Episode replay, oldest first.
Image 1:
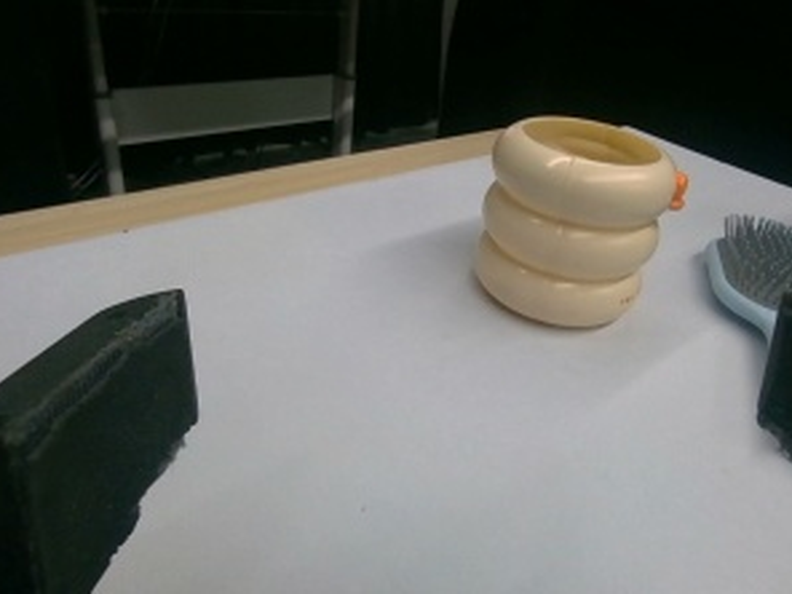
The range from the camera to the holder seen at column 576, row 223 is 301 mm.
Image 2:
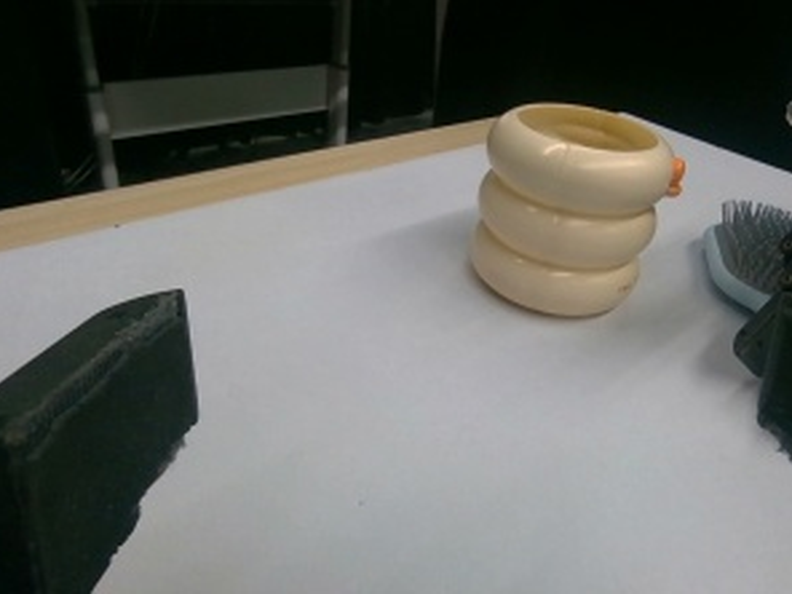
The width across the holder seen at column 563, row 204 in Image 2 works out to 98 mm.
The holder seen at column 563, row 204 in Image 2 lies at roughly 296 mm from the camera.
